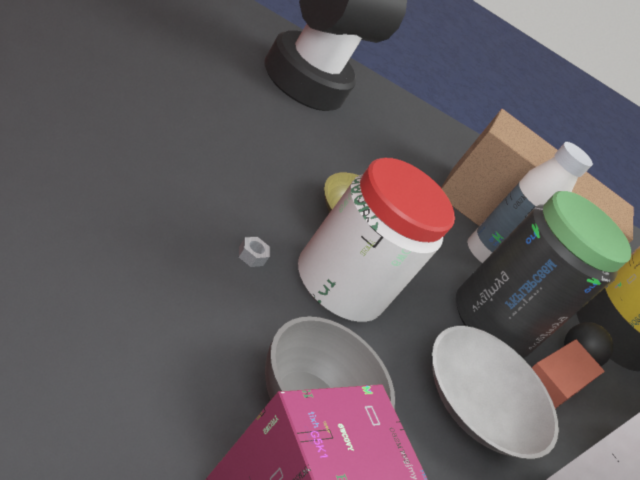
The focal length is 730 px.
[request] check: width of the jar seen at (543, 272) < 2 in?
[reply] No.
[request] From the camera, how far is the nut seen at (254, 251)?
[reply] 20.7 in.
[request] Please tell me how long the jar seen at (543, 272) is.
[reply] 5.1 in.
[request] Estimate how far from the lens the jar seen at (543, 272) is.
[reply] 21.1 in.
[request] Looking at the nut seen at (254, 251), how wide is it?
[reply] 0.8 in.
